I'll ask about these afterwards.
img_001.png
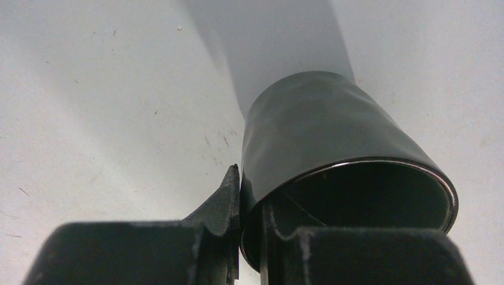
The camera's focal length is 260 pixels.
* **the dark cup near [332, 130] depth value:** 10.4 cm
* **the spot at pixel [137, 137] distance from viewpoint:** 19.3 cm
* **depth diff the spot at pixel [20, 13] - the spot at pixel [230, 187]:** 4.6 cm
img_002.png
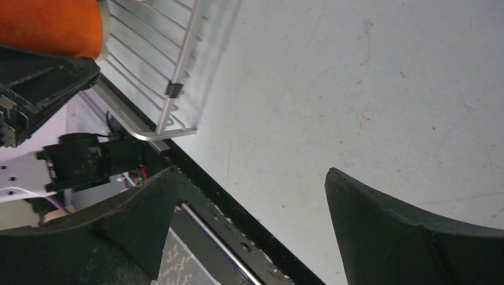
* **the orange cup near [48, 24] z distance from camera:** 22.6 cm
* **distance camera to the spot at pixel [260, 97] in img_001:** 17.1 cm
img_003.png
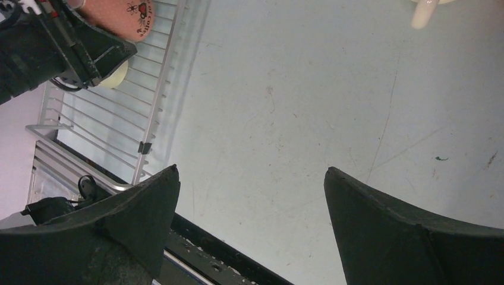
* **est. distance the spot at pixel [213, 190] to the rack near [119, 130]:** 25.0 cm
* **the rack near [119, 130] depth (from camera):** 52.8 cm
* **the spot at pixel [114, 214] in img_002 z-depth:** 8.0 cm
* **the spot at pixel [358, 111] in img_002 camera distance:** 25.5 cm
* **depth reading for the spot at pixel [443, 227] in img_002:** 6.7 cm
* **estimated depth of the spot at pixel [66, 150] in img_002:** 37.3 cm
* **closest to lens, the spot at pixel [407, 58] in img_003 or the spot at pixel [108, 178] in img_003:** The spot at pixel [407, 58] in img_003
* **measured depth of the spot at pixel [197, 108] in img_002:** 38.5 cm
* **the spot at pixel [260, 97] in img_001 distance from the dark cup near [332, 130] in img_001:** 7.7 cm
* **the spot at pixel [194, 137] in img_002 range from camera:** 40.1 cm
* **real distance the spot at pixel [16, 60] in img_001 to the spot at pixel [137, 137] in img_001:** 8.9 cm
